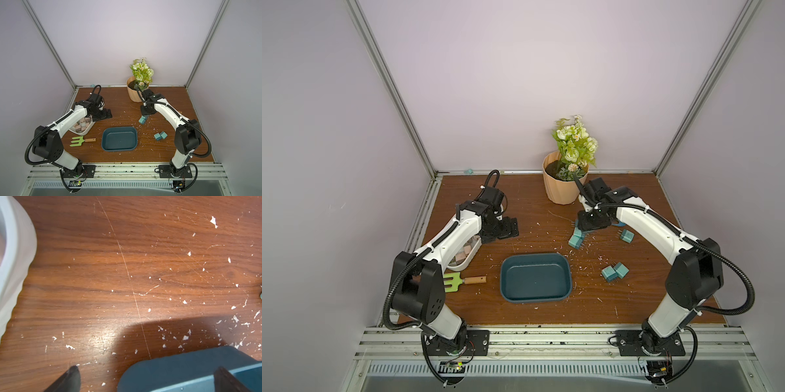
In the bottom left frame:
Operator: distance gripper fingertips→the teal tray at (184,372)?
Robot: 109 mm.
